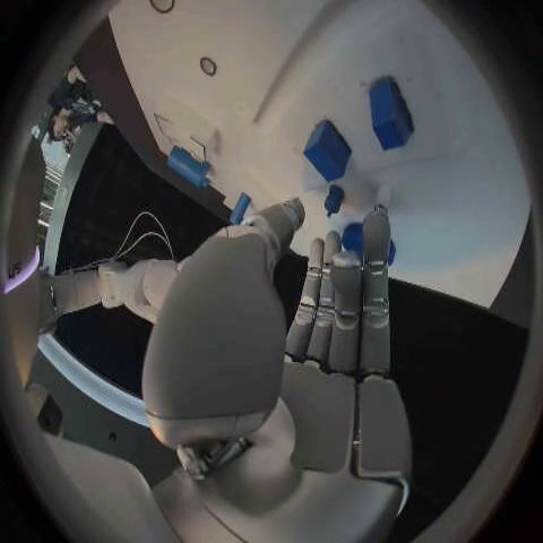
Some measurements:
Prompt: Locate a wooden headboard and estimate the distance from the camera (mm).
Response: not in this picture

Prompt: I need to know: is the small blue peg at <334, 200> nearer the camera than pixel <188, 171> is? Return a boolean.
Response: true

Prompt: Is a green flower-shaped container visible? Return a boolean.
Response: false

